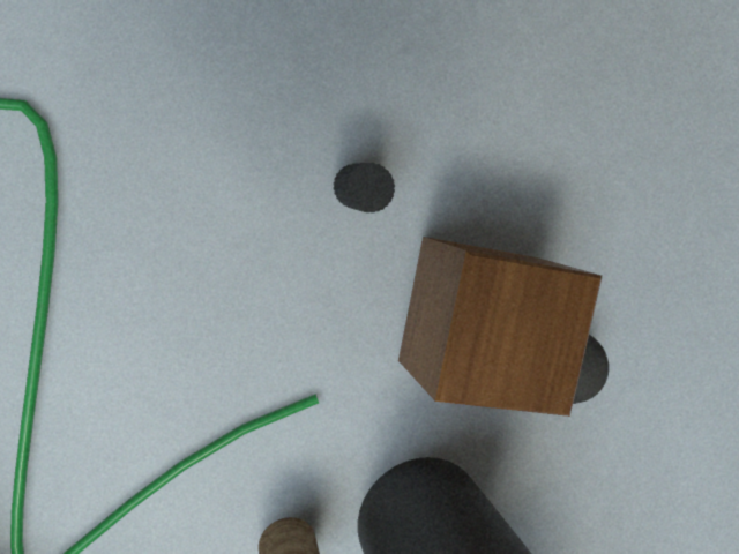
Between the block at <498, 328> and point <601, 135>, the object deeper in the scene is point <601, 135>.
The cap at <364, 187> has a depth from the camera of 0.221 m.
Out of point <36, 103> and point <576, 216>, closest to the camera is point <36, 103>.
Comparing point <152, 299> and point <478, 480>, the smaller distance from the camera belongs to point <152, 299>.
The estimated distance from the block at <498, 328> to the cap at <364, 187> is 0.065 m.
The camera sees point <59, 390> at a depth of 0.238 m.
